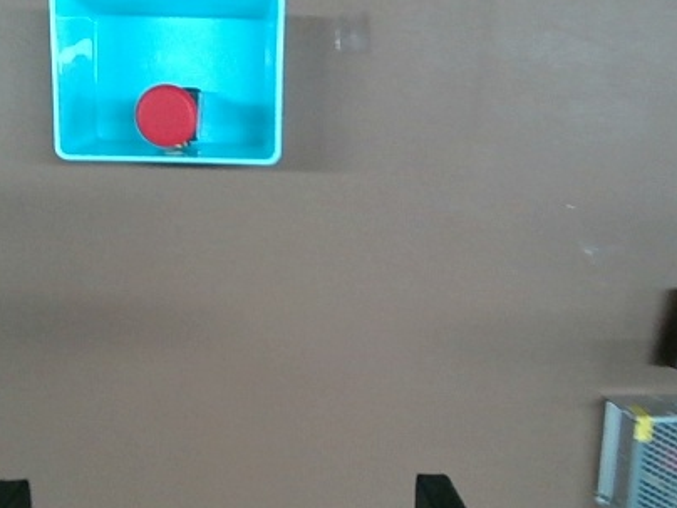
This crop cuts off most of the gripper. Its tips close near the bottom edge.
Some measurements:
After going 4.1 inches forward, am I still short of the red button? Yes
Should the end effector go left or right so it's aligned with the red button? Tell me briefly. For the red button, it's left.
